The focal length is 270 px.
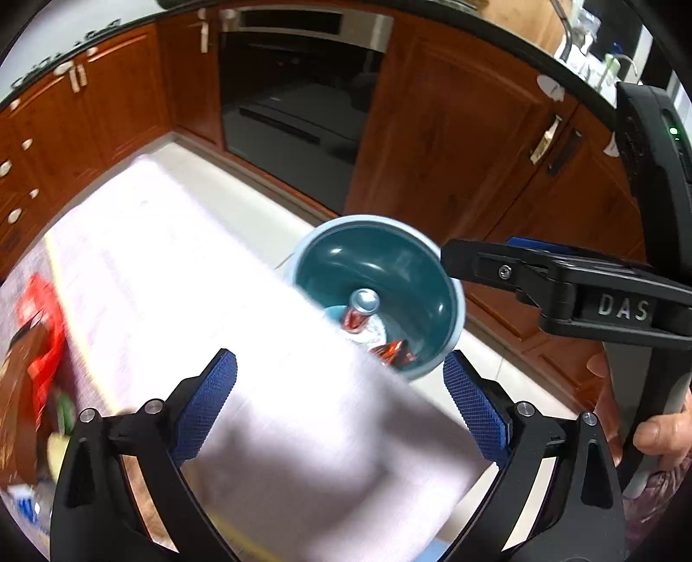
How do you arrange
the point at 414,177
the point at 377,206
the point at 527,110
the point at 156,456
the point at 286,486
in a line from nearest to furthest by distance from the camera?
the point at 156,456
the point at 286,486
the point at 527,110
the point at 414,177
the point at 377,206

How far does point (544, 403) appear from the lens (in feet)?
2.22

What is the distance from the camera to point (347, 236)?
0.39 m

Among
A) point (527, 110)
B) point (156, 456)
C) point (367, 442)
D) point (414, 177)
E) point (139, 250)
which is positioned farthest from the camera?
point (414, 177)

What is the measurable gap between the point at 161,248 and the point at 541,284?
11.95 inches

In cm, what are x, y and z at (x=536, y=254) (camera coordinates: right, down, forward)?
(6.7, -0.9, 7.2)

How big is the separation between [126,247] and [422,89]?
21.40 inches

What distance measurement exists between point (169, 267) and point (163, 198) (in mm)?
115

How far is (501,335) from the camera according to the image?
69.6 centimetres

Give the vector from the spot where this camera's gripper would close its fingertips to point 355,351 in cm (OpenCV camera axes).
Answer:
(1.5, 2.3, 8.5)

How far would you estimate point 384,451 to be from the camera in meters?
0.17

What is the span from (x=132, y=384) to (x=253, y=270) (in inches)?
6.14

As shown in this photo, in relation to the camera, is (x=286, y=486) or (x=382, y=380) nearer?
(x=286, y=486)

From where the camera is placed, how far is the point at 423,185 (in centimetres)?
55.8

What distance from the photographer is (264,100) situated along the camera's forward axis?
0.62m

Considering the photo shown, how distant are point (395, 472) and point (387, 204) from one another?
0.61 meters

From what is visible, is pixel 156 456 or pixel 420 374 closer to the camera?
pixel 156 456

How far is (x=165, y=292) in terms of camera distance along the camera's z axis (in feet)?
0.69

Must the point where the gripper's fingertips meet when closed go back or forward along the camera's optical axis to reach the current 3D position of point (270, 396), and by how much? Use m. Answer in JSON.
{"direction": "forward", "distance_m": 0.055}

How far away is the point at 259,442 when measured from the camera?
0.17 m

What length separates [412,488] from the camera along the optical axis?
158 mm

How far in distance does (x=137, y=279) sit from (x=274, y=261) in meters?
0.61

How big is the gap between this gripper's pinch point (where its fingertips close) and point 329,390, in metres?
0.08

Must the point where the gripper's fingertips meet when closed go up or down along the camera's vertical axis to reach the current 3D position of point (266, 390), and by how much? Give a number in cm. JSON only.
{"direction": "down", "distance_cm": 4.9}

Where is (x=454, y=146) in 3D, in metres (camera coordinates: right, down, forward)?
(0.232, -0.268, 0.445)

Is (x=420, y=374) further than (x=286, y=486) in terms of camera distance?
Yes

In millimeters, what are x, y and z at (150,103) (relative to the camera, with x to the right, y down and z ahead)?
(-885, -836, 801)
